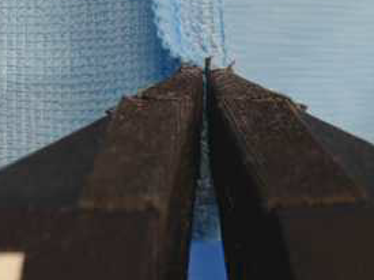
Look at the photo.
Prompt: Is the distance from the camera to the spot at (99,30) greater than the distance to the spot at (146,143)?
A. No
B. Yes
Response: B

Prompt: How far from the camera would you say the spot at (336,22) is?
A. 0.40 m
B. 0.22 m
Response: B

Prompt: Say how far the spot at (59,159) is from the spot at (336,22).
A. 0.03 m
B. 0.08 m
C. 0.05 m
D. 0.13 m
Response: D

